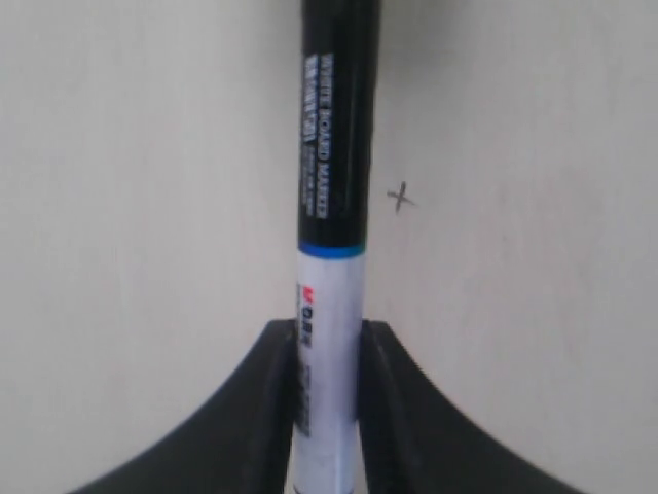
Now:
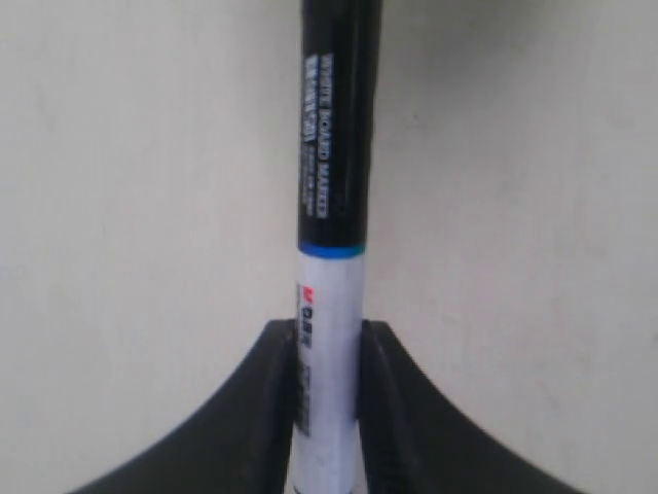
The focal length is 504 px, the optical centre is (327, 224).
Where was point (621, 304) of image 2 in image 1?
out of view
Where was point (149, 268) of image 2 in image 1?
out of view
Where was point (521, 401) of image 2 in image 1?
[561, 17]
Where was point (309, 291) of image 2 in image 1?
moved
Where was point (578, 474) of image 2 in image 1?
[628, 101]
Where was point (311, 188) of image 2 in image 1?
moved
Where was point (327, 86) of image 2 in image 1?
moved
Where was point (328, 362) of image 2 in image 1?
moved
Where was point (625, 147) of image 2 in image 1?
out of view
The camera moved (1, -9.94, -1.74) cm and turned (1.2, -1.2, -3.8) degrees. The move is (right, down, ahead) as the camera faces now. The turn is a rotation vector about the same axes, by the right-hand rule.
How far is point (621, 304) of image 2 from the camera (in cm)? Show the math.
Same point in image 1: out of view, so can't triangulate
Estimated depth ≈ 13.8 cm
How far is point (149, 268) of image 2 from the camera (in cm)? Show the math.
Same point in image 1: out of view, so can't triangulate
Estimated depth ≈ 16.6 cm
